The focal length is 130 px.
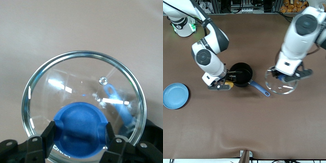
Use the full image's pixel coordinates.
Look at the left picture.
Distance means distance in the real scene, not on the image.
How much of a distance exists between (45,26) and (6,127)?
41.9cm

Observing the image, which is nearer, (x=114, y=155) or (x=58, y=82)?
(x=114, y=155)

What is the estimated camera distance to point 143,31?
463mm

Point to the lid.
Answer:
[80, 88]

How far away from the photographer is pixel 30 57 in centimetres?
49.9

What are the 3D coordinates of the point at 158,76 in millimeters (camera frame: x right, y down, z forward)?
(289, -17, 474)

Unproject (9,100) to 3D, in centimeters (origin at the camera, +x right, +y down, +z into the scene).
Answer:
(-27.9, 7.5, 52.2)

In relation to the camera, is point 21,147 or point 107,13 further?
point 107,13

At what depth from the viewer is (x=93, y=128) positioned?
134 millimetres

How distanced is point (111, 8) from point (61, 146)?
48.1cm

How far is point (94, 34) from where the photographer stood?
0.476 meters

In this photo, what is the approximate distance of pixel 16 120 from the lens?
0.529 meters

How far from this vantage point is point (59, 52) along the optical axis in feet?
1.609

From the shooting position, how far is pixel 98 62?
39.0cm

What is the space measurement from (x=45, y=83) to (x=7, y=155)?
15.4cm

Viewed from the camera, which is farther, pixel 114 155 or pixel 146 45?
pixel 146 45

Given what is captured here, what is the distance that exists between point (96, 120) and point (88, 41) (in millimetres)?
392

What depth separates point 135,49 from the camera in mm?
471
